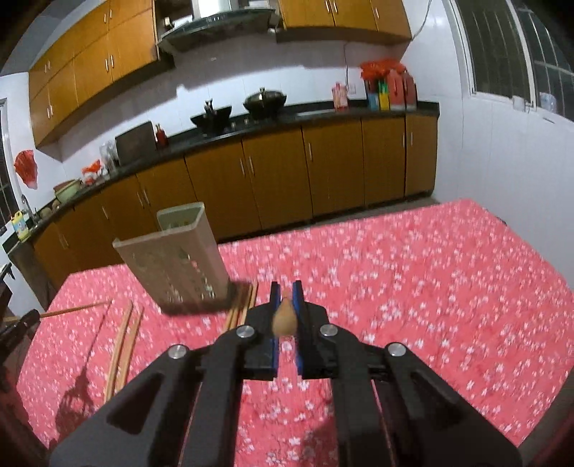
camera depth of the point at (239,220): 5.0 ft.
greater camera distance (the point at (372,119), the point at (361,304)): The point at (372,119).
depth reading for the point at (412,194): 5.4 ft.
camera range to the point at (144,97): 4.5 ft.
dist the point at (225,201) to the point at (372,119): 3.8 ft.
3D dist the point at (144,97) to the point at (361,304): 7.1 ft.
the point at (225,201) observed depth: 4.7 ft.
